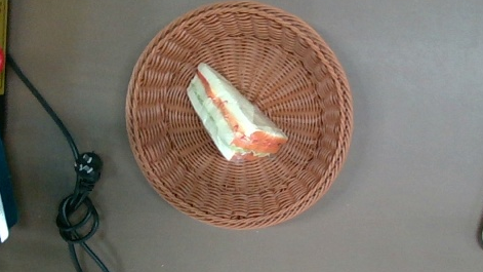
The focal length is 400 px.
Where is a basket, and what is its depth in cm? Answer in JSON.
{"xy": [303, 181], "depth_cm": 55.2}
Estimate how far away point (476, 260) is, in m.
0.607
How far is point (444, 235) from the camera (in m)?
0.599
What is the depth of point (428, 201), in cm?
58.9
